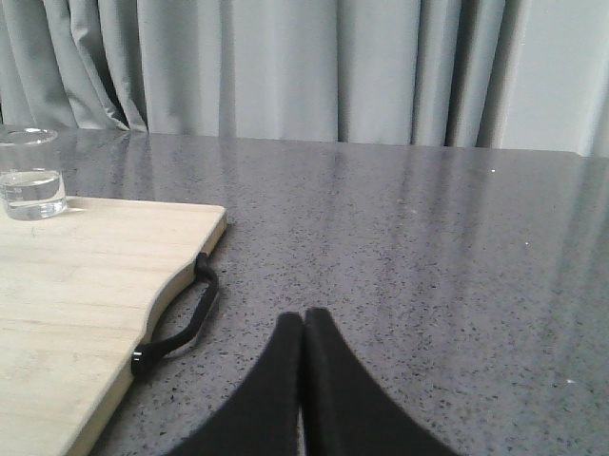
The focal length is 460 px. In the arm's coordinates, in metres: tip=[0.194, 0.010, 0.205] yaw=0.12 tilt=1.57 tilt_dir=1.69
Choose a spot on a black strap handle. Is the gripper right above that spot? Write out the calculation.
Black strap handle: pixel (199, 316)
Spot straight below the gripper: below the image
Error right in the image ≈ -0.061 m
Error up in the image ≈ 0.131 m
Image right, in the arm's axes = (cos(yaw), sin(yaw)) = (cos(0.12), sin(0.12)) = (0.993, 0.120)
Image up, in the arm's axes = (-sin(yaw), cos(yaw)) = (-0.120, 0.993)
Move = error right · image right + error up · image up = -0.061 · (0.993, 0.120) + 0.131 · (-0.120, 0.993) = (-0.076, 0.123) m
Goal = tip + move = (0.194, 0.010) + (-0.076, 0.123) = (0.118, 0.133) m
Length of the move = √((-0.076)² + 0.123²) = 0.145 m
Lined up (within 0.02 m)? 0.145 ≥ 0.02, so no
